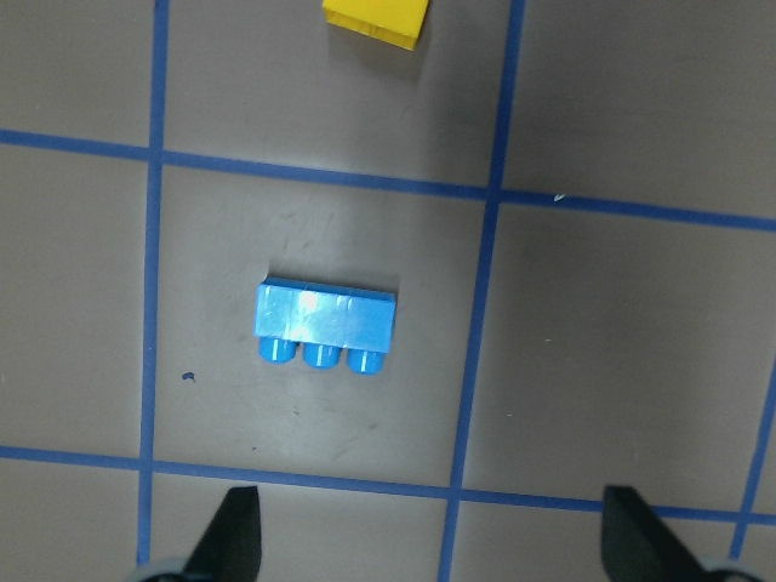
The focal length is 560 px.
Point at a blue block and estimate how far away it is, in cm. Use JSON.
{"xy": [330, 318], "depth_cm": 39.0}
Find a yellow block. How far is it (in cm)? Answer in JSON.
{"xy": [392, 21], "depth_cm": 35.5}
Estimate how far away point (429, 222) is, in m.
0.410
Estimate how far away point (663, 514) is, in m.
0.459
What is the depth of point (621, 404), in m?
0.440
